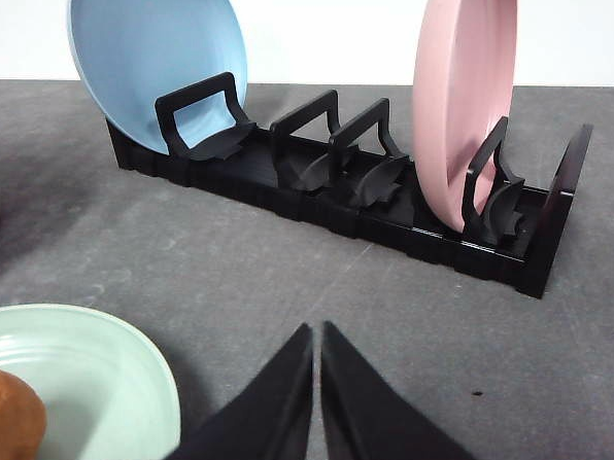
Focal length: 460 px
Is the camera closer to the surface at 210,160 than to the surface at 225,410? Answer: No.
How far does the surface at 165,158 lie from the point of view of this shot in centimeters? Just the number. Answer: 44.2
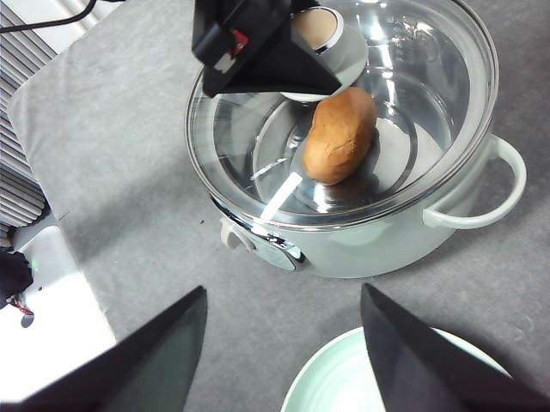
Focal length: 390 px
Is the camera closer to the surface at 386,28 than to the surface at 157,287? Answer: Yes.
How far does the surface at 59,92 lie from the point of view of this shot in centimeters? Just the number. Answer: 64.6
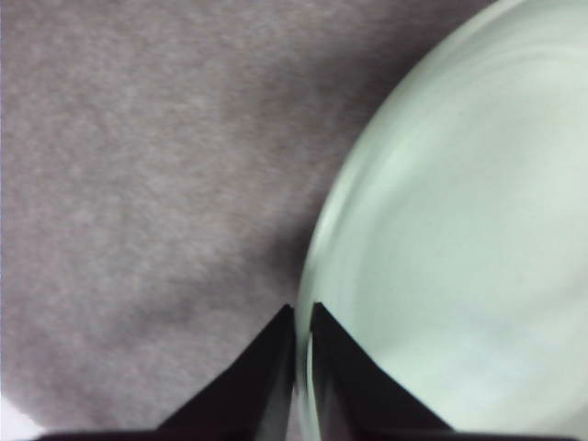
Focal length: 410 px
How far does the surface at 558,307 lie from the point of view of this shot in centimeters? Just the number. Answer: 16.8
